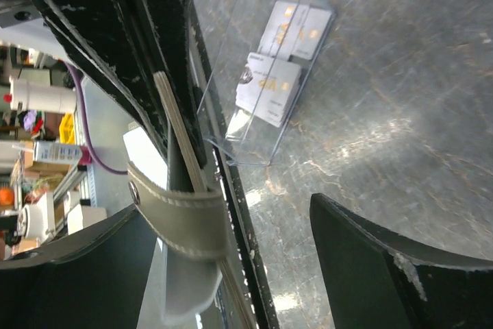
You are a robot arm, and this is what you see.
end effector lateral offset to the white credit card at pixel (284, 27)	6 cm right.
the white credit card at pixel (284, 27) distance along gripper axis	28 cm.
